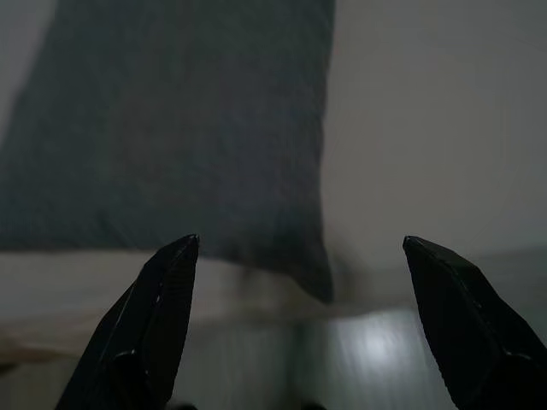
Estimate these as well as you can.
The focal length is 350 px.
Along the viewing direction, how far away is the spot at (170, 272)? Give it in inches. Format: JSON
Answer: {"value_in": 3.4}
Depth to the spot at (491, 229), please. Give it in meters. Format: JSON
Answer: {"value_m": 0.248}
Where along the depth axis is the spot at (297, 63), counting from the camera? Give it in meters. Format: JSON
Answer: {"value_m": 0.278}
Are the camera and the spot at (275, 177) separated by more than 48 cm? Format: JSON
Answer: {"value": false}
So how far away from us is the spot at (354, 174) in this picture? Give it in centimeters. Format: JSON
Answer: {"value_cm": 27.6}
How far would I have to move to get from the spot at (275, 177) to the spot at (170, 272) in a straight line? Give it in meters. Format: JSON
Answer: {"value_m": 0.182}
